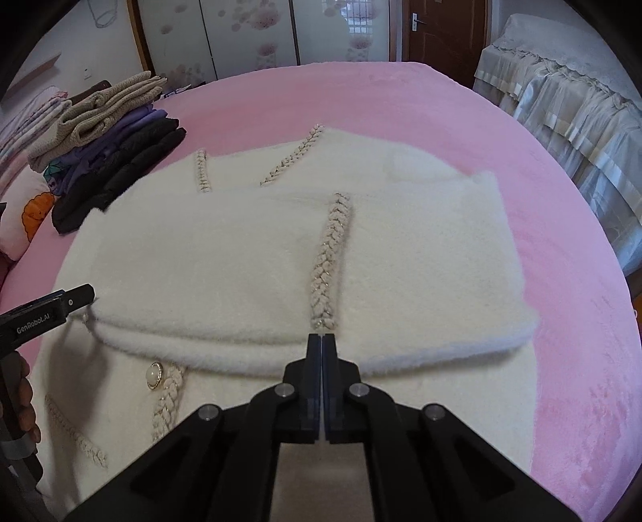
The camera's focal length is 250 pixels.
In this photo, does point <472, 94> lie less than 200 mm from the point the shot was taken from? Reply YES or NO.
NO
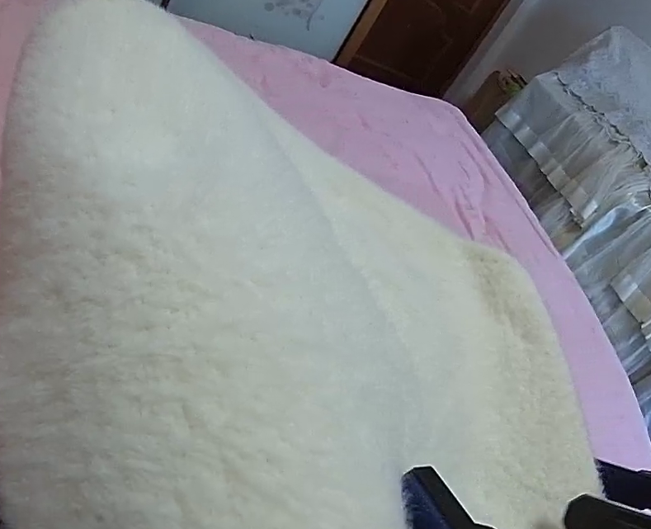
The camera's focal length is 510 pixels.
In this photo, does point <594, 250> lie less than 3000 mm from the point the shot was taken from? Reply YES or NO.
YES
